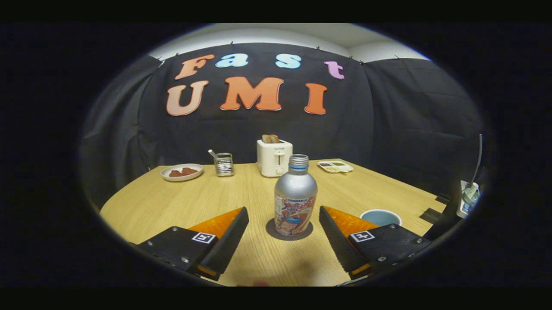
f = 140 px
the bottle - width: 2.4 inches
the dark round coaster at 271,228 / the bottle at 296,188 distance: 5.2 inches
